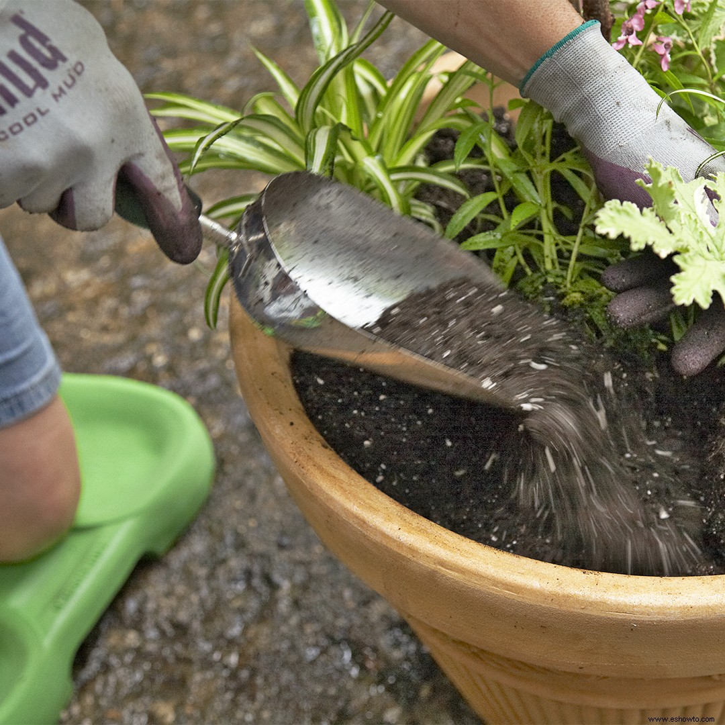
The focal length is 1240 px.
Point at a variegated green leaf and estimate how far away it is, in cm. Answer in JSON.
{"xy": [329, 73], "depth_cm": 72.2}
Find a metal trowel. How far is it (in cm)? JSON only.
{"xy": [343, 275], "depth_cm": 70.8}
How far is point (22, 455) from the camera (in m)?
0.88
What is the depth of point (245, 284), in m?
0.68
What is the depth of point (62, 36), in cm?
64.7
